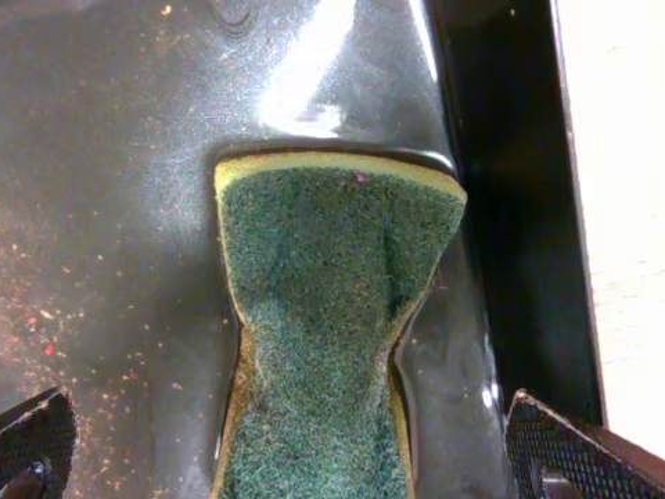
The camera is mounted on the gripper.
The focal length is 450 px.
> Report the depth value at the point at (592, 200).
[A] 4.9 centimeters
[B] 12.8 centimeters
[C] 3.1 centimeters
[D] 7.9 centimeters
[B]
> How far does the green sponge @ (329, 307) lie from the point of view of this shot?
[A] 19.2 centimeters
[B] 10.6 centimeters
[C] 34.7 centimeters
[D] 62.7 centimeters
[B]
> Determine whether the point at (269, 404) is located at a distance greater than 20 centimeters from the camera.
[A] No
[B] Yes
[A]
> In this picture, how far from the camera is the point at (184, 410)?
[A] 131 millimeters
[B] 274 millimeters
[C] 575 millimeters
[A]
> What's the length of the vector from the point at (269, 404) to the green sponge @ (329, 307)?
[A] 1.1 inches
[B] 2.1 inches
[A]
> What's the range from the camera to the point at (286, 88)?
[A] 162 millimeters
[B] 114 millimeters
[B]
